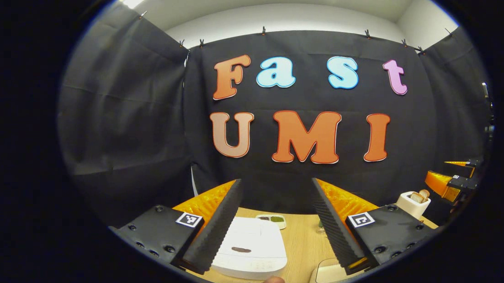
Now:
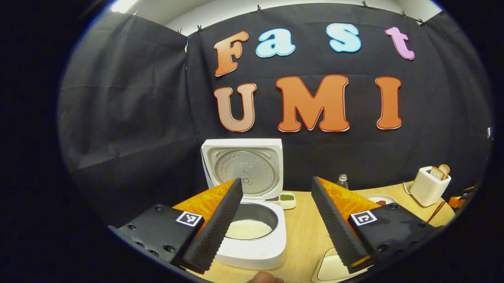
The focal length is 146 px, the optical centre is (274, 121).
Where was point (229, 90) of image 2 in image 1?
[226, 116]
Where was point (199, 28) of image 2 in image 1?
[201, 42]
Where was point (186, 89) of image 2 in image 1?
[181, 107]
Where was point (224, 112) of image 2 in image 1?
[218, 137]
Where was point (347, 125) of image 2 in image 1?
[336, 158]
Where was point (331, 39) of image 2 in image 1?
[331, 74]
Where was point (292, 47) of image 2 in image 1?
[292, 79]
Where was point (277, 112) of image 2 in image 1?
[272, 144]
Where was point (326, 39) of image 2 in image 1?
[325, 73]
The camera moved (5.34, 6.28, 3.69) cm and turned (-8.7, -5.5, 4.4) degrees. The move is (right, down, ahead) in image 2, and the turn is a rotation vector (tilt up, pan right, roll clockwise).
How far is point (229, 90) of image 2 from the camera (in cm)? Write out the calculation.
Same point in image 1: (226, 116)
Lens distortion: too large to triangulate
Depth by eye ≈ 87.9 cm
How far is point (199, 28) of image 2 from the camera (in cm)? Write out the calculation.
Same point in image 1: (201, 42)
Lens distortion: too large to triangulate
Depth by eye ≈ 94.9 cm
